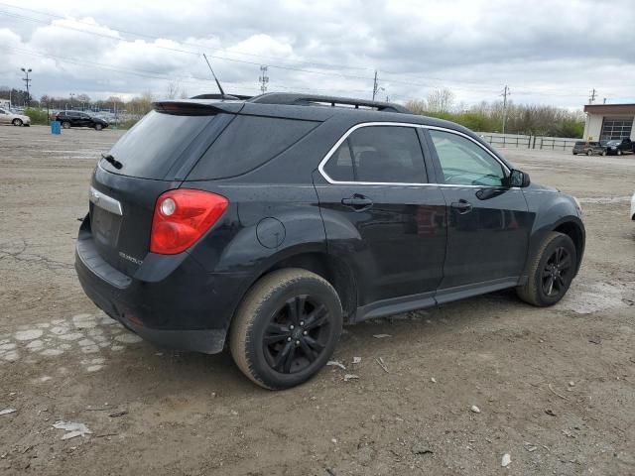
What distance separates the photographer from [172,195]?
2.96 metres

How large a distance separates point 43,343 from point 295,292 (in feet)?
6.38

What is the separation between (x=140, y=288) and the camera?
118 inches

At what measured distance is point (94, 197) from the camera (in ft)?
11.9

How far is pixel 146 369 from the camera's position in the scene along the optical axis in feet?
11.8

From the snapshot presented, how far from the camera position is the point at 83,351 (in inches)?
149

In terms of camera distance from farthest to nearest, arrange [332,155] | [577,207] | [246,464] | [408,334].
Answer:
[577,207], [408,334], [332,155], [246,464]

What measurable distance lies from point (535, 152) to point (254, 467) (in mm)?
50942

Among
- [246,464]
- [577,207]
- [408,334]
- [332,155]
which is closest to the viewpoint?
[246,464]

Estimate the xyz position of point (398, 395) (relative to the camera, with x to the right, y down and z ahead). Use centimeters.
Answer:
(50, 98, 341)

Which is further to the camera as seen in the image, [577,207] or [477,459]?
[577,207]

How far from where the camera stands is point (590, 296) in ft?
18.4

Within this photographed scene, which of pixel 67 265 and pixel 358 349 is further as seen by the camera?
pixel 67 265

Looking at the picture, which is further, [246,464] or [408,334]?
[408,334]

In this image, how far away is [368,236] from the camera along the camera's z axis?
3.58 metres

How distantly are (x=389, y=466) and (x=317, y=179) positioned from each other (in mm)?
1684

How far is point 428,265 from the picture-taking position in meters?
4.00

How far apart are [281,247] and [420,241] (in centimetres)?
118

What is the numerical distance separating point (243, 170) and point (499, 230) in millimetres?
2334

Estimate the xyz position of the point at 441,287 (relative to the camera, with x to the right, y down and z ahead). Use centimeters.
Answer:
(94, 37, 419)

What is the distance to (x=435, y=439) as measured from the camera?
9.71 feet

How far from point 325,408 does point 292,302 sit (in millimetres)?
649

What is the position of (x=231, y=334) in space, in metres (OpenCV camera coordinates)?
(-0.51, 0.57, 3.24)
